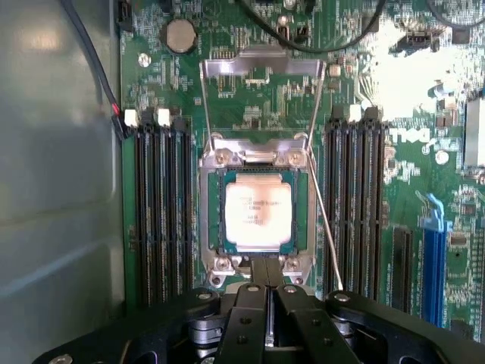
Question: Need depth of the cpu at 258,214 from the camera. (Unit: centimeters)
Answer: Somewhere near 19.3 centimeters.

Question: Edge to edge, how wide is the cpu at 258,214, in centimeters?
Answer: Looks like 4.3 centimeters.

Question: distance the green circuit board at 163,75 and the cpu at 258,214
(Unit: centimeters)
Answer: Somewhere around 11.2 centimeters.

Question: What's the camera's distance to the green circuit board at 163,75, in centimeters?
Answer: It's roughly 19.7 centimeters from the lens.

